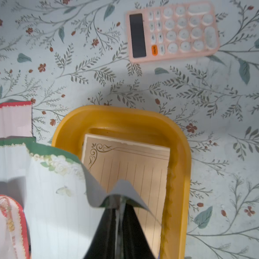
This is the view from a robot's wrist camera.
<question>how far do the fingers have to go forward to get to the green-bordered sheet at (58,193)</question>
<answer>1.7 cm.</answer>
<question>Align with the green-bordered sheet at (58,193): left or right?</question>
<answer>Left.</answer>
